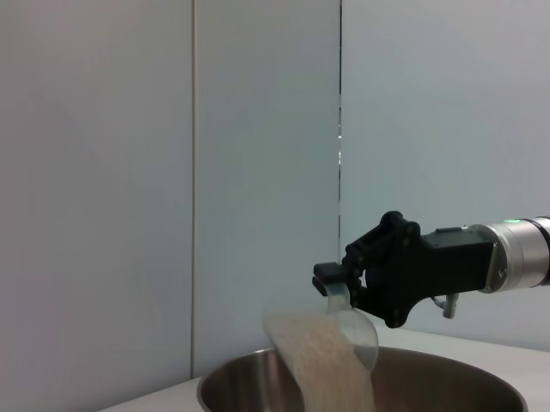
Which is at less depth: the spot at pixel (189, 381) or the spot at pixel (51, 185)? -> spot at pixel (51, 185)
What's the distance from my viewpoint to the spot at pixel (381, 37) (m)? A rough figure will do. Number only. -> 0.94
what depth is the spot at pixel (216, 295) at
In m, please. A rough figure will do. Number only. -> 0.71
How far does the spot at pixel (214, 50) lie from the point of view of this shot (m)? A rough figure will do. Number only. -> 0.70
